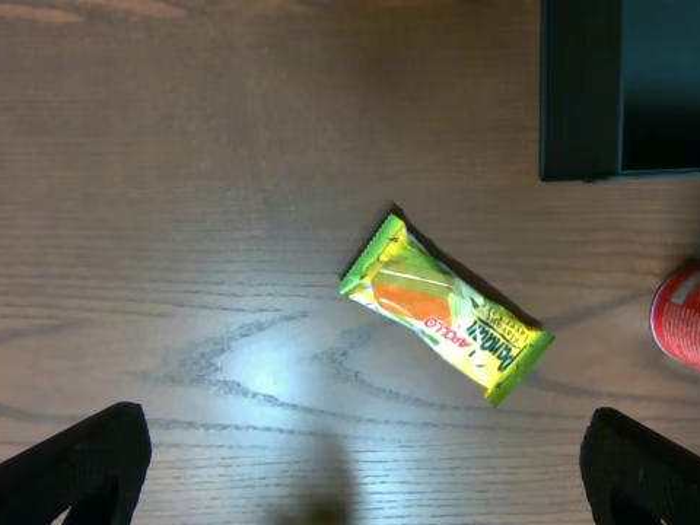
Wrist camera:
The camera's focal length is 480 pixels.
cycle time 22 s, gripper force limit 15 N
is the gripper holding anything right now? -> No, there's nothing between the fingers.
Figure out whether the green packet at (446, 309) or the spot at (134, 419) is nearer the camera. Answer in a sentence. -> That's the spot at (134, 419).
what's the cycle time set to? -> The cycle time is 22 s.
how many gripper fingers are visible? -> Two
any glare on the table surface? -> Yes, there's a bright reflection on the wood toward the bottom, left of centre.
